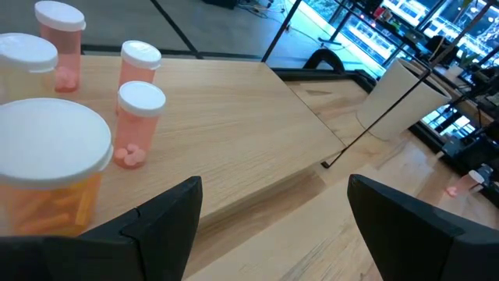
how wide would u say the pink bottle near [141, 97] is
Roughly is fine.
1 inch
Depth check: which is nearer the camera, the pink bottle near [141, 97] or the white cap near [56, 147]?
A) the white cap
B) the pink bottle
A
